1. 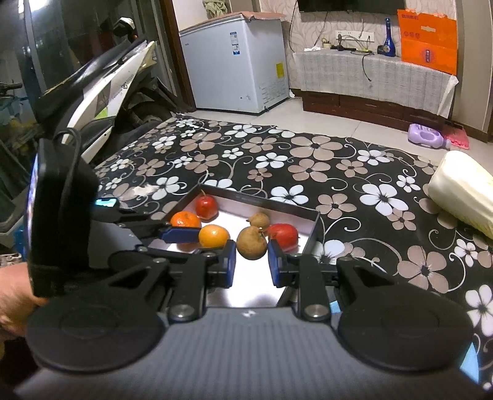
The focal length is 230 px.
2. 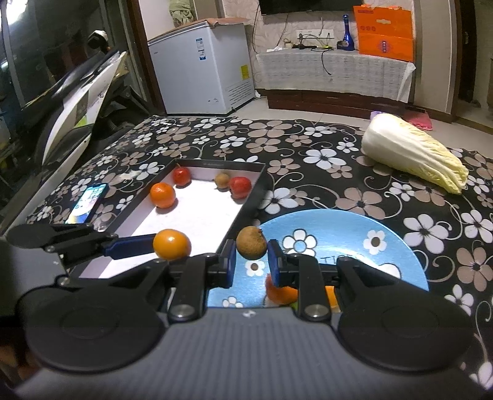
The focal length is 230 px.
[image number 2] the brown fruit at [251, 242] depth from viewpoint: 5.5 inches
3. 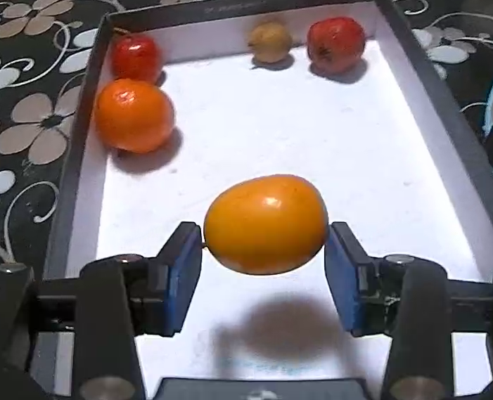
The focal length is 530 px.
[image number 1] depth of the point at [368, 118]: 58.1 inches
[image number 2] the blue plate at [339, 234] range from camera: 9.6 inches
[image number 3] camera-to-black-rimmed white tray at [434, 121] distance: 9.6 inches
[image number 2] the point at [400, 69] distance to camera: 44.9 inches
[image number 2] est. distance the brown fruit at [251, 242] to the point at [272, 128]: 17.0 inches
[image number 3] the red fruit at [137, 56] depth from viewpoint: 11.7 inches
